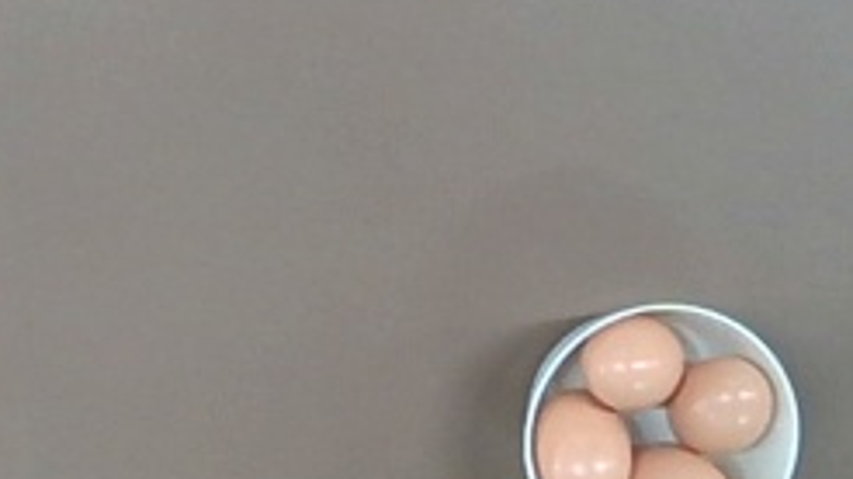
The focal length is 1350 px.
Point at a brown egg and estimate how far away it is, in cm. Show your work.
Location: (580, 439)
Opposite edges: (535, 452), (629, 452)
Apparent span = 629 - 535 = 94 px
True span: about 3.9 cm
Depth = focal length * true span / apparent span = 1350 * 3.9 / 94 = 56.0 cm
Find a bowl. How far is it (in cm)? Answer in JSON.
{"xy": [709, 334], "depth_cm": 59.3}
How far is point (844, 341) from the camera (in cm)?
61.3
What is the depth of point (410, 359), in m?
0.612
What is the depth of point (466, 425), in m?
0.616
